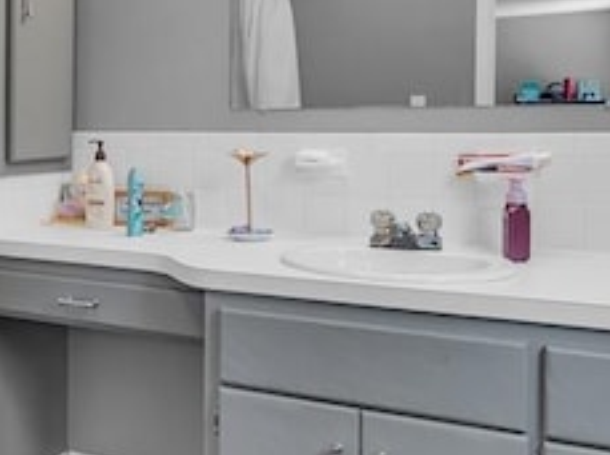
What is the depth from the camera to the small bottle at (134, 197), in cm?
233.6
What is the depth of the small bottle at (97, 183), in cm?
244.3
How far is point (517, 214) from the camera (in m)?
1.927
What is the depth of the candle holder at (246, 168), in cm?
235.5
